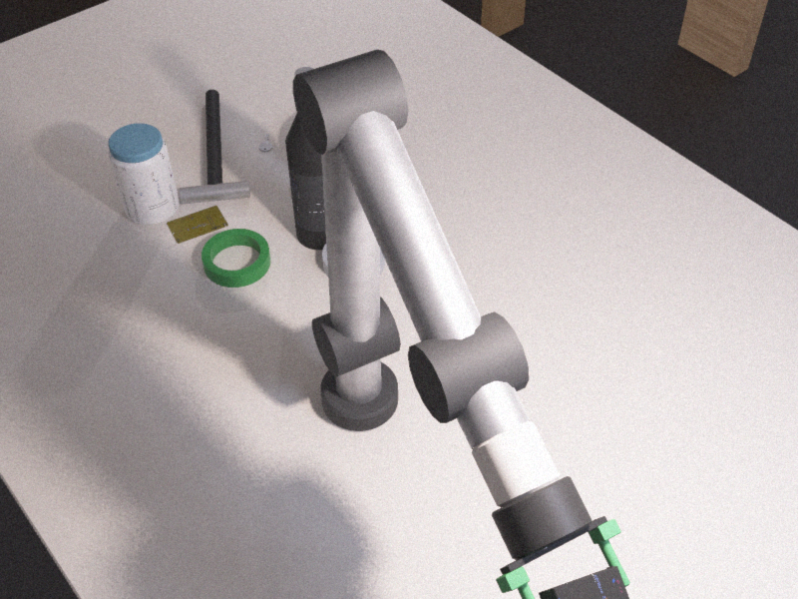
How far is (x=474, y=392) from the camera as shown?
91.6cm

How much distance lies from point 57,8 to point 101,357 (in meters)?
2.40

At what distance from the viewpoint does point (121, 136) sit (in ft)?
5.04

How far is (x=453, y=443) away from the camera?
132.9cm

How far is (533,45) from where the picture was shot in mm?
3275

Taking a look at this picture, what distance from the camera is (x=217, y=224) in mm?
1609

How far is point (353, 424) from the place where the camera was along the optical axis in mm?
1329

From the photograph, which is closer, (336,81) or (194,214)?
(336,81)

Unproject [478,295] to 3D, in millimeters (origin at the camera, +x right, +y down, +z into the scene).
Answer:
(117, -7, 1504)

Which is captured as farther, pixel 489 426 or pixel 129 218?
pixel 129 218

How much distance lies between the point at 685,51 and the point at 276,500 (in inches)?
97.34

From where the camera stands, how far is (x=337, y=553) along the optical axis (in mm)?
1226

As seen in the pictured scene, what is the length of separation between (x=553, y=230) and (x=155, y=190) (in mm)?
620

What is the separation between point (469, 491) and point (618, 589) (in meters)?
0.40

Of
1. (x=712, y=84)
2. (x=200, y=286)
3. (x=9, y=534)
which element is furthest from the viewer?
(x=712, y=84)

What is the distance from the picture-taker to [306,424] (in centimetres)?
135.2

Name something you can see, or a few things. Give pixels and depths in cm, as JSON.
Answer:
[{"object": "hammer", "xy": [213, 163], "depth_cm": 167.0}, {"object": "jar", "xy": [143, 173], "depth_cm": 152.7}]

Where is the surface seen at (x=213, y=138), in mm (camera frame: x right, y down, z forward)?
(-312, -272, 1713)
